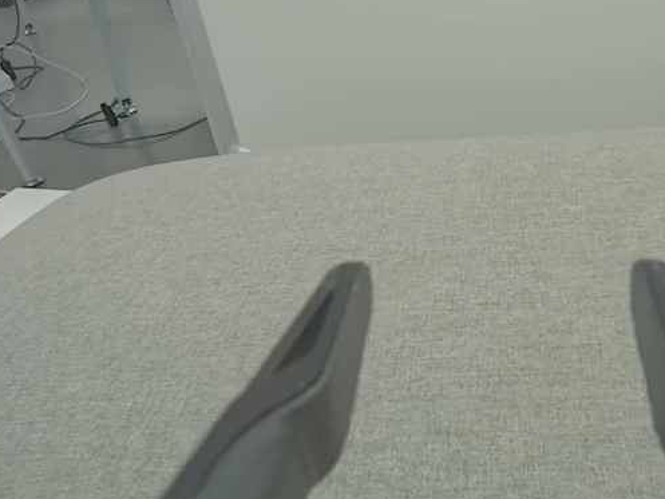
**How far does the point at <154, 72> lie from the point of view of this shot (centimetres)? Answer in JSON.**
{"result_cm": 194.5}

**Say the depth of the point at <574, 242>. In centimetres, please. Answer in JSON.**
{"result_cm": 30.7}

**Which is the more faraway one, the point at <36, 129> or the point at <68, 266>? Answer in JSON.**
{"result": "point at <36, 129>"}

